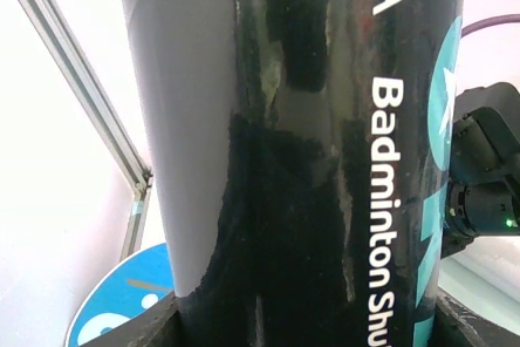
(1) Compute the distance between the fingertips and the tube at (x=295, y=69). Tell me briefly.
Solution: The gap is 8.9 cm.
